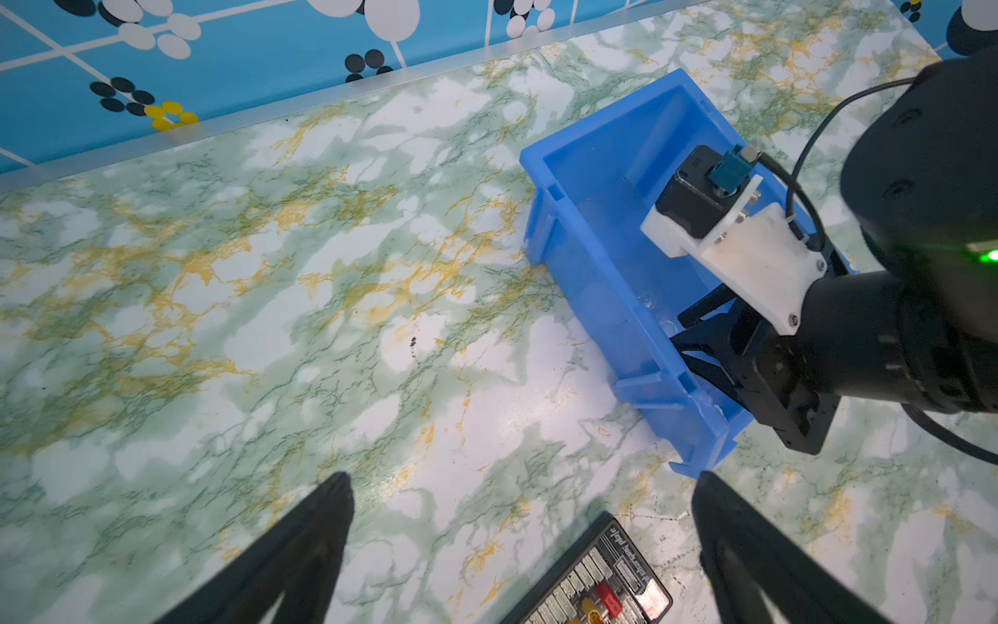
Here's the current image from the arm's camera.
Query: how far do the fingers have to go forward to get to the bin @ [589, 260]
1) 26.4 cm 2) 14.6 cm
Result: 2
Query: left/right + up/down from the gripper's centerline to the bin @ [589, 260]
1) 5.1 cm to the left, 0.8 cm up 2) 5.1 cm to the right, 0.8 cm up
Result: 2
